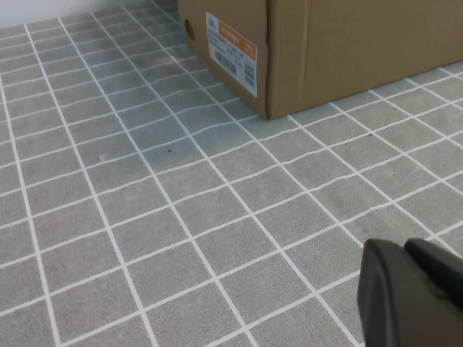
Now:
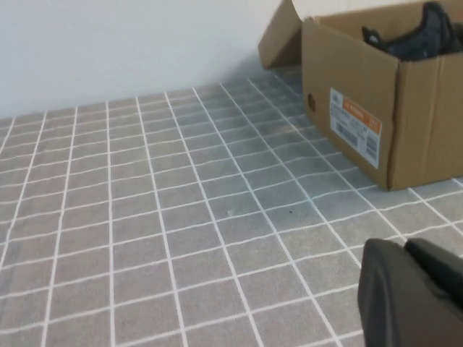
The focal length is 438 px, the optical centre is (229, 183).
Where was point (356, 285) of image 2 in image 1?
[236, 220]
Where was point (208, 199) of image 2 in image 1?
[77, 145]
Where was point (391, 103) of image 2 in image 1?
[263, 24]
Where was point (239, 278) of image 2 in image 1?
[113, 229]
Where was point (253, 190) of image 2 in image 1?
[128, 130]
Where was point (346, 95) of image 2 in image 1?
[220, 18]
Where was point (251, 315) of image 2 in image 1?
[126, 268]
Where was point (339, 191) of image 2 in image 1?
[220, 124]
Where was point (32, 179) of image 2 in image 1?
out of view
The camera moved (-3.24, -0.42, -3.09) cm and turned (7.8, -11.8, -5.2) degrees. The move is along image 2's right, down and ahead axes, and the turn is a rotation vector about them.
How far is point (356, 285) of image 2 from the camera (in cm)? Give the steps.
Match in image 1: (236, 220)
Lens distortion: small
Without the rotation = (236, 220) rotated by (-7.8, 11.8, 5.2) degrees = (323, 288)
Parallax in x = 323 − 356 = -33 px
Pixels from centre = 323 − 229 = 94 px
Depth = (focal length × move right − pixels from centre × move ahead) ÷ parallax = (438 × (-3.24) − 94 × (-3.09)) ÷ (-33) = (-1419.12 − (-290.46)) ÷ (-33) = -1128.66 ÷ (-33) = 34.2 cm
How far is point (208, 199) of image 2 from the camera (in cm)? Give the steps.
Match in image 1: (77, 145)
Lens distortion: small
Without the rotation = (77, 145) rotated by (-7.8, 11.8, 5.2) degrees = (174, 196)
Parallax in x = 174 − 208 = -34 px
Pixels from centre = 174 − 229 = -55 px
Depth = (focal length × move right − pixels from centre × move ahead) ÷ parallax = (438 × (-3.24) − (-55) × (-3.09)) ÷ (-34) = (-1419.12 − 169.95) ÷ (-34) = -1589.07 ÷ (-34) = 46.7 cm
